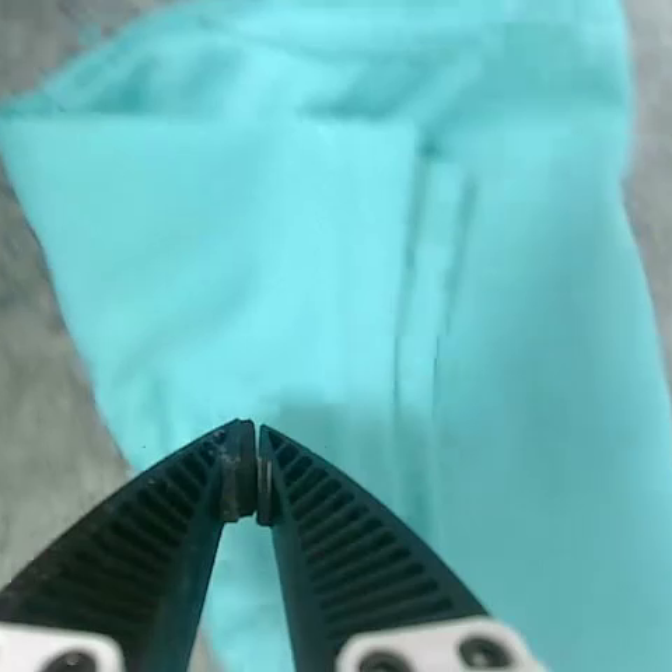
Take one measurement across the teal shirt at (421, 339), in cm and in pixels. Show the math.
Real size ≈ 13.9 cm
Opposite edges: (91, 384), (651, 308)
Size in the image = √((651 − 91)² + (384 − 308)²) = 565 px
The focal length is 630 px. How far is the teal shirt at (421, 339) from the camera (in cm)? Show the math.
Depth = focal length × real size / size in the image = 630 × 13.9 / 565 = 15.5 cm
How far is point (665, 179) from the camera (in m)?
0.151
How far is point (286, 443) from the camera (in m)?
0.122
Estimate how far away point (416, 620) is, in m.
0.079
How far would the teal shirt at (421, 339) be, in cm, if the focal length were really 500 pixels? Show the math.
Depth = focal length × real size / size in the image = 500 × 13.9 / 565 = 12.3 cm
